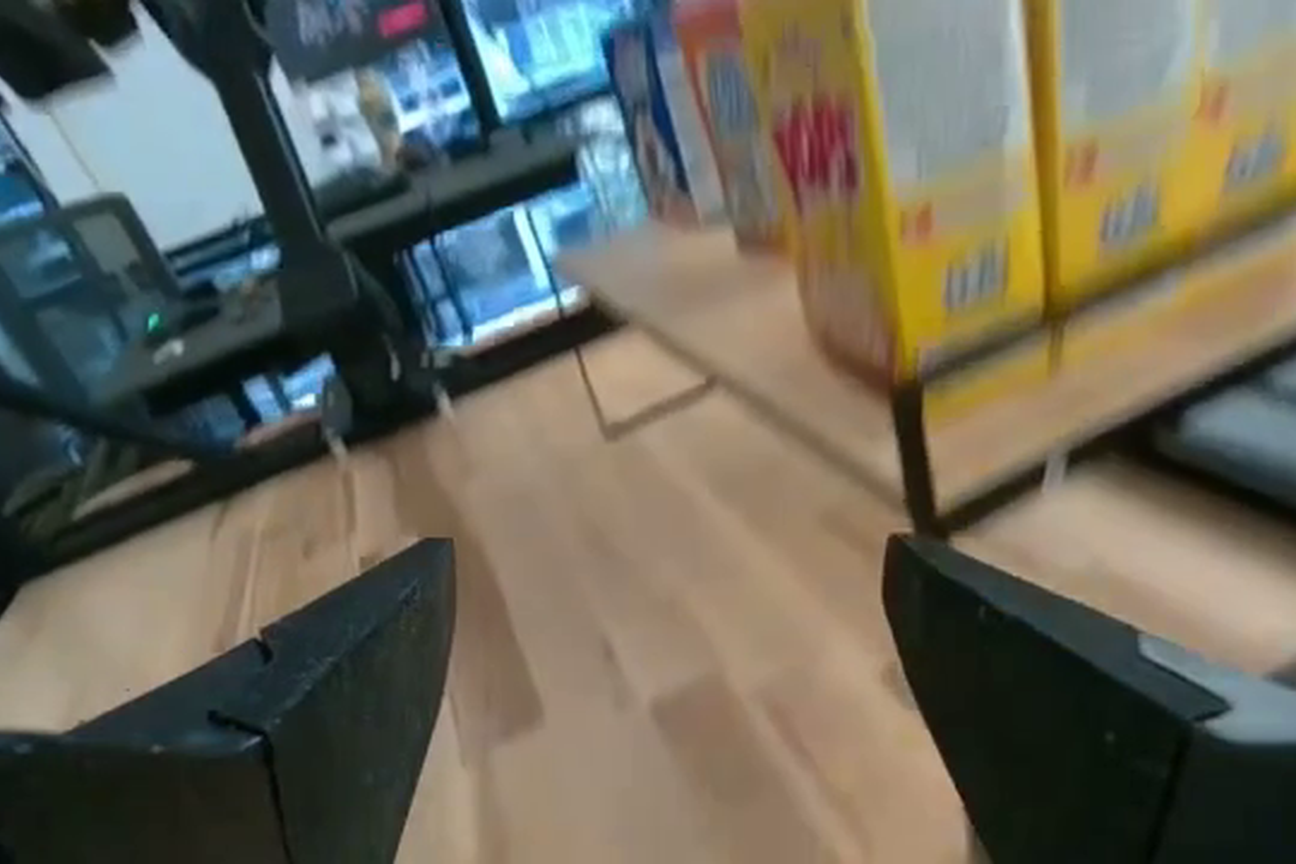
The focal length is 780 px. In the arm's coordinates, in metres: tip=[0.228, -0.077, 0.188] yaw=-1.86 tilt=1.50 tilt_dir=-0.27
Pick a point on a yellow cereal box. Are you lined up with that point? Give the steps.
Yellow cereal box: at (1244, 176)
Where the gripper would land if lowered vertically: below the image
Offset right in the image ≈ 0.169 m
Offset up in the image ≈ 0.131 m
Image right, in the arm's axes = (cos(yaw), sin(yaw)) = (cos(-1.86), sin(-1.86)) = (-0.285, -0.958)
Image up, in the arm's axes = (-sin(yaw), cos(yaw)) = (0.958, -0.285)
Move = offset right * image right + offset up * image up = 0.169 * (-0.285, -0.958) + 0.131 * (0.958, -0.285) = (0.077, -0.199) m
Target = tip + move = (0.228, -0.077) + (0.077, -0.199) = (0.305, -0.276) m
Distance to move = sqrt(0.077^2 + (-0.199)^2) = 0.213 m
Lined up (within 0.02 m)? 0.213 >= 0.02, so no
